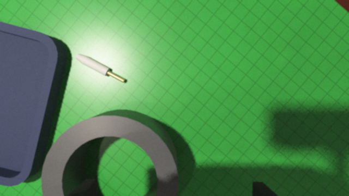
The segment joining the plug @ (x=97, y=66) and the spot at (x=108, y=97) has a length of 3.1 centimeters.
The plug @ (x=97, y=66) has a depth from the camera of 22.9 centimeters.
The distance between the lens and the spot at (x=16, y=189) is 24.3 centimeters.
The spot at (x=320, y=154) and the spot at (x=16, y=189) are 30.3 centimeters apart.
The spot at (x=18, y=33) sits 21.6 centimeters from the camera.
